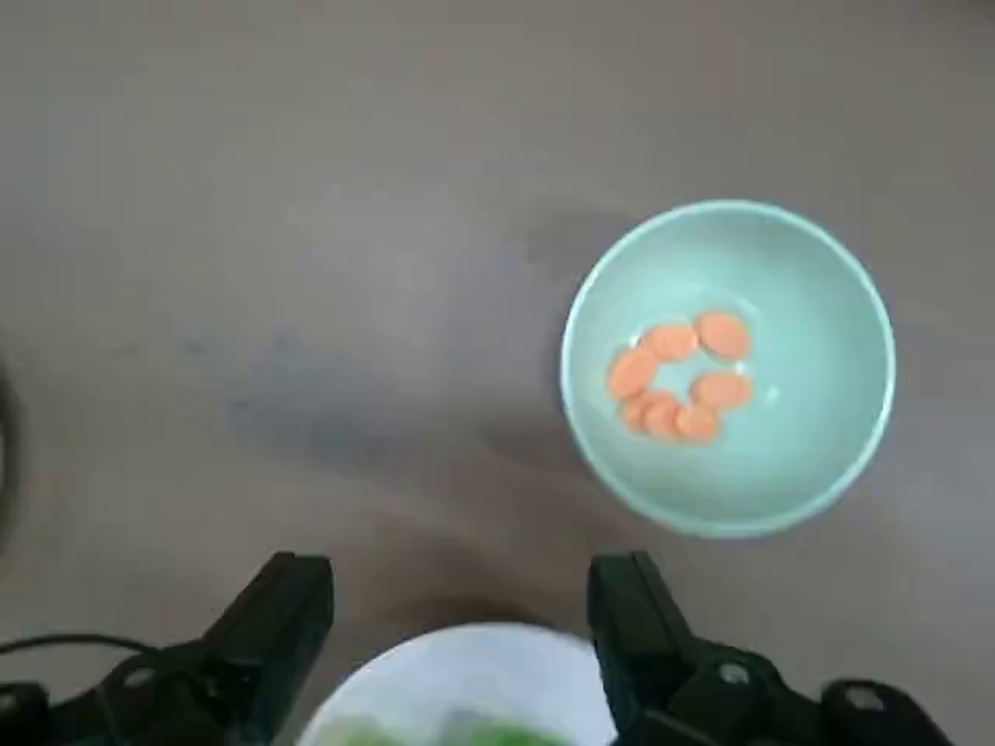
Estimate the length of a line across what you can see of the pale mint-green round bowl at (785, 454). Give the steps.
Real size: about 12.2 cm
Edge pixels: (728, 201), (728, 536)
Size in the image = 536 - 201 = 335 px
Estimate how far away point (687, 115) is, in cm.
27.0
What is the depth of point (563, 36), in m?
0.271
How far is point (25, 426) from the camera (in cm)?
27.5
